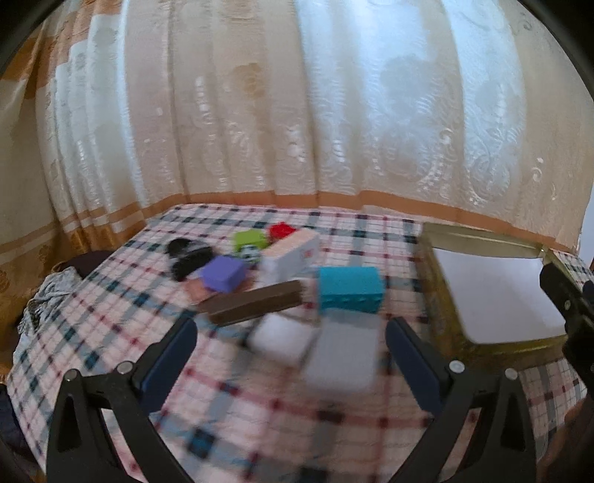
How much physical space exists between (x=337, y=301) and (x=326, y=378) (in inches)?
3.05

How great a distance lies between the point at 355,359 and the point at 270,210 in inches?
13.25

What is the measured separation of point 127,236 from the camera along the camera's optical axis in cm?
56.9

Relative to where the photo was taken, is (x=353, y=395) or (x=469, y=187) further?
(x=469, y=187)

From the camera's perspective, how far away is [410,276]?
258 mm

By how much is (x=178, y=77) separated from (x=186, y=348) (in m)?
0.507

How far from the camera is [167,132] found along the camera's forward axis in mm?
402

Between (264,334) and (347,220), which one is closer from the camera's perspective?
(264,334)

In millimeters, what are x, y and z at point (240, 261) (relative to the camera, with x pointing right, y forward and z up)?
(-55, 243, -7)

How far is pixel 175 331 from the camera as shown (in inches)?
3.30

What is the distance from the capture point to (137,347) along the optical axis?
0.187 metres

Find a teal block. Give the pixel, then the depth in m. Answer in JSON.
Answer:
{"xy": [351, 288], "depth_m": 0.206}

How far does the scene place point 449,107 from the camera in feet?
0.773

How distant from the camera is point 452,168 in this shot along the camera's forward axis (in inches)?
11.91

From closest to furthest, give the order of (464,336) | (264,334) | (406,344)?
(406,344)
(464,336)
(264,334)

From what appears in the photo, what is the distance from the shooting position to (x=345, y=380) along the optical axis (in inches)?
5.47

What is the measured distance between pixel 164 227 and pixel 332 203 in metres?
0.344

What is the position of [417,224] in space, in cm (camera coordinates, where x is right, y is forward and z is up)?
(22.4, 35.6, 5.3)
